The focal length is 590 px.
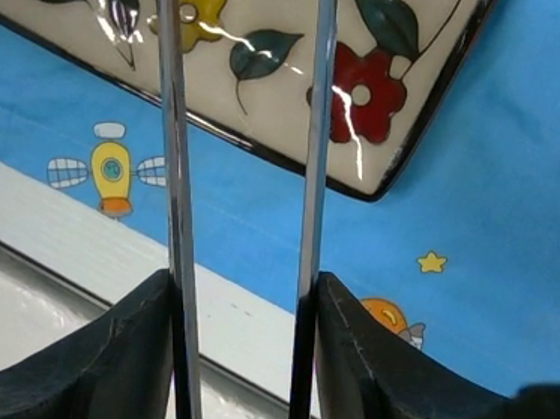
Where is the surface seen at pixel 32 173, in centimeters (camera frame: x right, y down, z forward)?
(-12.6, -1.8, 29.6)

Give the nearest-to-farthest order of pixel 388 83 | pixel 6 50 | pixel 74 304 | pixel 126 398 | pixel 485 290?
pixel 126 398 < pixel 388 83 < pixel 485 290 < pixel 6 50 < pixel 74 304

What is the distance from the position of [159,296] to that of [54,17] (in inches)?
7.22

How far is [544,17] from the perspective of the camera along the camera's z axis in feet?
0.748

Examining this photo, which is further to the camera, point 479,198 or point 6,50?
point 6,50

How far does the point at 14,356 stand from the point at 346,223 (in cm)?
20.3

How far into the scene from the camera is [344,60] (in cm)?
23.8

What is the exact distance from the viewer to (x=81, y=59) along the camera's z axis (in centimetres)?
25.8

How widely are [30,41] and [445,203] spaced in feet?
0.646

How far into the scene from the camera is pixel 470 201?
25.1 centimetres

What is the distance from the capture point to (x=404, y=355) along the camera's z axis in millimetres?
92

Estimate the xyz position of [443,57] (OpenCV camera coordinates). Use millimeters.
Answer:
(61, -57, 223)

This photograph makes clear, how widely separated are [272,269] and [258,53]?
0.327 feet

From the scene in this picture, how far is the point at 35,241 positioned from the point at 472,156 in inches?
8.69

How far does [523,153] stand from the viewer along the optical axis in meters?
0.242

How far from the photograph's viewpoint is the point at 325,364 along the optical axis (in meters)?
0.113

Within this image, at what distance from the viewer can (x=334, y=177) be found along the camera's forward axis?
24.5cm

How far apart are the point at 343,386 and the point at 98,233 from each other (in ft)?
0.764

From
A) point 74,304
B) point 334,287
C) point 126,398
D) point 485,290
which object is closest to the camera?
point 126,398

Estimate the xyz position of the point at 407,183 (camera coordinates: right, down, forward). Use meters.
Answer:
(0.055, -0.011, 0.255)

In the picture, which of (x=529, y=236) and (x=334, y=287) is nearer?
(x=334, y=287)

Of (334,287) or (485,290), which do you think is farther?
(485,290)

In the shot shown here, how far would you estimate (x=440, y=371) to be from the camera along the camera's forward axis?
0.278ft
